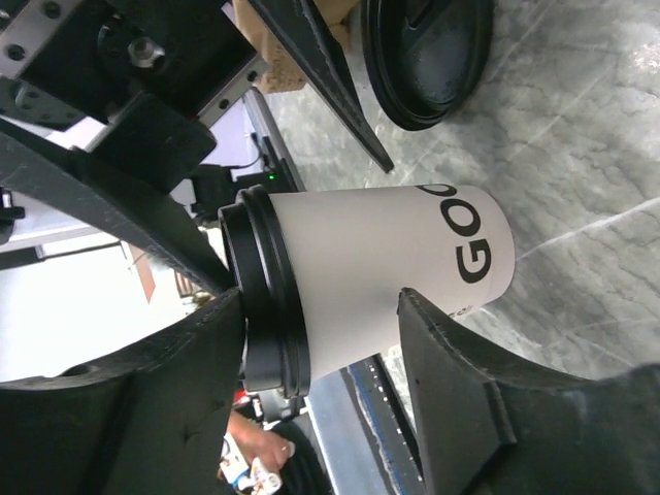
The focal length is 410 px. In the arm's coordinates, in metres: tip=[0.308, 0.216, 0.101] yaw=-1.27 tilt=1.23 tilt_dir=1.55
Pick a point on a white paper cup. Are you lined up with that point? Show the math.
White paper cup: at (349, 246)
Going straight down, the gripper lands at: (433, 269)
Offset right in the image ~ -0.005 m
Offset up in the image ~ 0.015 m
Image right, in the arm's axes = (cos(yaw), sin(yaw)) = (cos(-1.27), sin(-1.27)) = (0.296, -0.955)
Image up, in the arm's axes = (-sin(yaw), cos(yaw)) = (0.955, 0.296)
Move = offset right * image right + offset up * image up = -0.005 * (0.296, -0.955) + 0.015 * (0.955, 0.296) = (0.013, 0.009) m
Goal = tip + move = (0.308, 0.216) + (0.013, 0.009) = (0.321, 0.225) m
Distance to move = sqrt(0.013**2 + 0.009**2) = 0.016 m
Lined up (within 0.02 m)? 0.016 < 0.02, so yes
